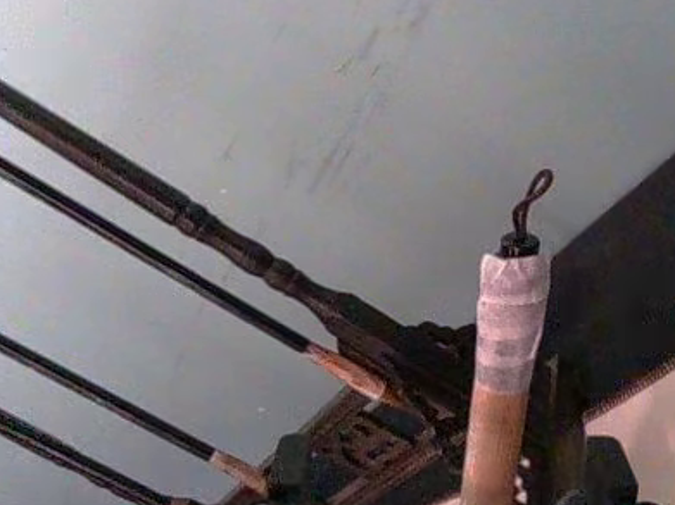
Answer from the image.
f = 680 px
- Find a handle. Give the pixel, then the depth in cm.
- (485, 450), 16 centimeters
